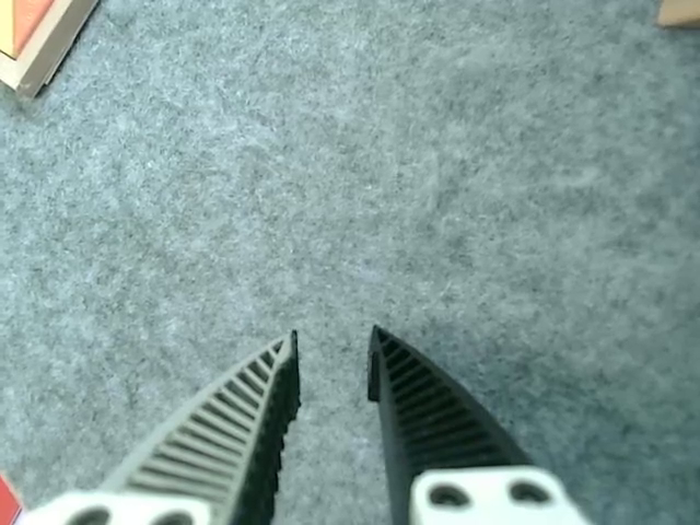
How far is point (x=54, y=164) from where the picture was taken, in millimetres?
Approximately 201 mm.
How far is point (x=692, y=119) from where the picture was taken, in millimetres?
Approximately 137 mm.
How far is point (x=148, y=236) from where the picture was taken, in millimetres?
Approximately 183 mm.
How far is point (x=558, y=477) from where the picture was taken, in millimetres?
Approximately 131 mm.
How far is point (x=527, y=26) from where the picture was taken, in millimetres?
Approximately 156 mm.
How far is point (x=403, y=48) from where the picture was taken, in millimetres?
Approximately 168 mm.
